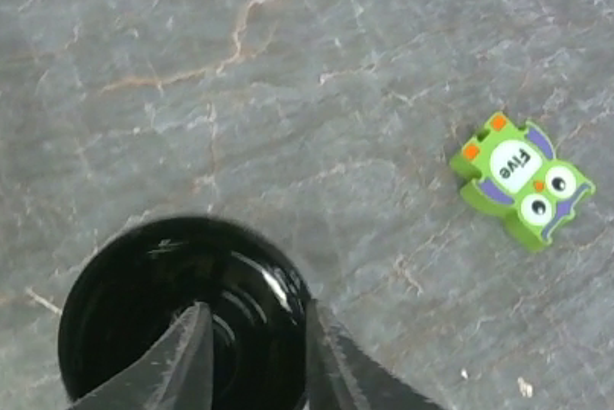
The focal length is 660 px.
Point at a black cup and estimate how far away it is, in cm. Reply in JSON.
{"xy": [189, 259], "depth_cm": 23.1}
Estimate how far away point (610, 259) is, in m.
0.37
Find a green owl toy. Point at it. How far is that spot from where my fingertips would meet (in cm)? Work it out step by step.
Where the fingertips would meet: at (257, 320), depth ≈ 15.0 cm
Green owl toy: at (526, 189), depth ≈ 35.6 cm
Forward = object depth − fingertip depth = 35.6 − 15.0 = 20.6 cm
Right of the fingertips ≈ 14.3 cm
Down from the fingertips ≈ -4.7 cm
Total distance = √(forward² + right² + down²) = √(20.6² + 14.3² + (-4.7)²) = 25.5 cm
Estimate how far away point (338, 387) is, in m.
0.10
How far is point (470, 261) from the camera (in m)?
0.36
